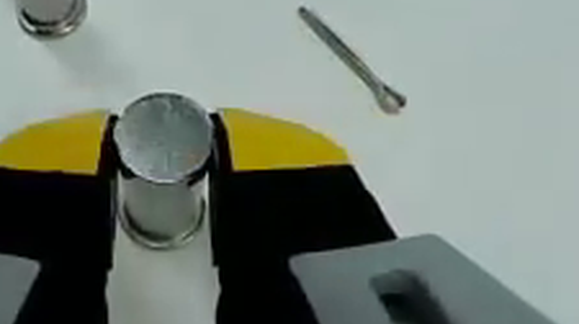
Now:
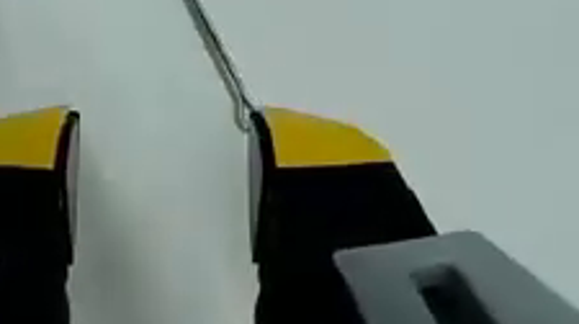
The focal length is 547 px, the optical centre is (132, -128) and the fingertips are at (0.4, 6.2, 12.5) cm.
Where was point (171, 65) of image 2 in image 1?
[299, 79]
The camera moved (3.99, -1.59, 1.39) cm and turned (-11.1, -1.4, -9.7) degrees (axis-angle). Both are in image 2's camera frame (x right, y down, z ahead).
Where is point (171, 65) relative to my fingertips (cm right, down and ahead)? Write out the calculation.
Same point in image 1: (299, 79)
Lens distortion: too large to triangulate
Estimated depth: about 16.5 cm
Right of the camera: about 1.2 cm
Down from the camera: about 6.1 cm
From the fingertips = (right, down, depth) - fingertips = (1.2, 6.1, 16.5) - (0.4, 6.2, 12.5) = (0.8, -0.1, 4.0) cm
Would closing now pinch that exact spot? no
